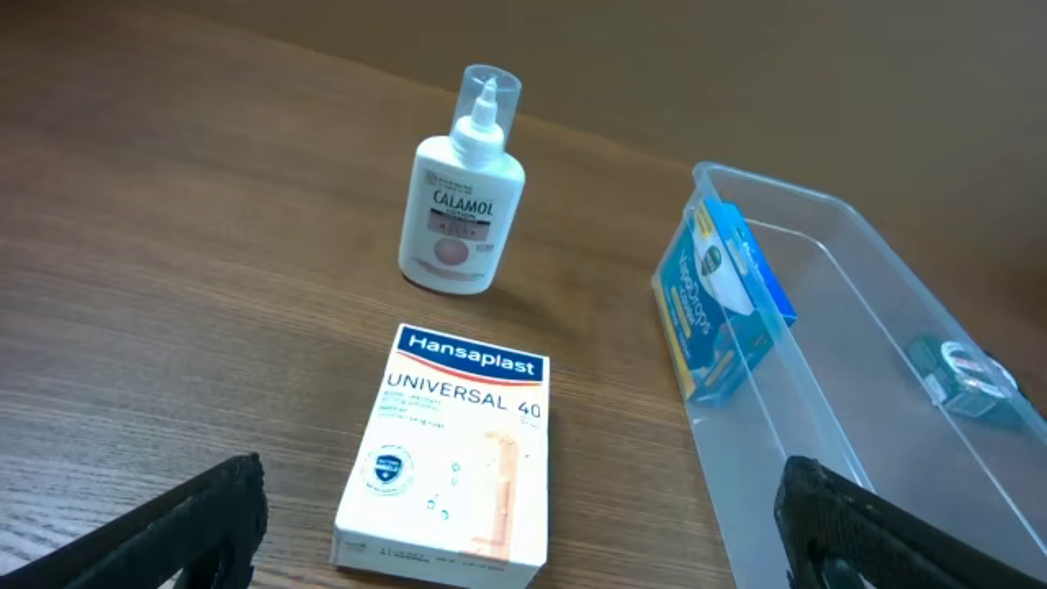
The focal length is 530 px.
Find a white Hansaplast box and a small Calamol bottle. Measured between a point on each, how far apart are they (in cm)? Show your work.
White Hansaplast box: at (450, 450), depth ≈ 22.4 cm
Small Calamol bottle: at (458, 195), depth ≈ 29.5 cm
Gap in the image plane ≈ 12.1 cm
Depth gap = 29.5 − 22.4 = 7.1 cm
Total distance = √(gap in the image plane² + depth gap²) = √(12.1² + 7.1²) = 14.0 cm
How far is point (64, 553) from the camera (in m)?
0.061
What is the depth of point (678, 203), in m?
0.538
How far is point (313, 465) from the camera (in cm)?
24.3
